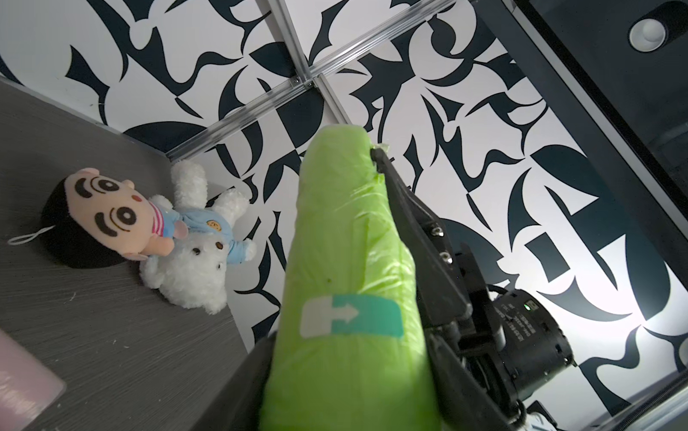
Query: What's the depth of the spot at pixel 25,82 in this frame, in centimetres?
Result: 44.8 centimetres
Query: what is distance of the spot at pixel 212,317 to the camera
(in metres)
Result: 0.614 metres
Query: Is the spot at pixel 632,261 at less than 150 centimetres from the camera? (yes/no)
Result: yes
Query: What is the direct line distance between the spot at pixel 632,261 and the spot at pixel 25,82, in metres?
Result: 1.208 metres
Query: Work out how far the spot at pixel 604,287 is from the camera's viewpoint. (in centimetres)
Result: 65.2 centimetres
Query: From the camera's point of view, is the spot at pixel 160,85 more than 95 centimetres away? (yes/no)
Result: no
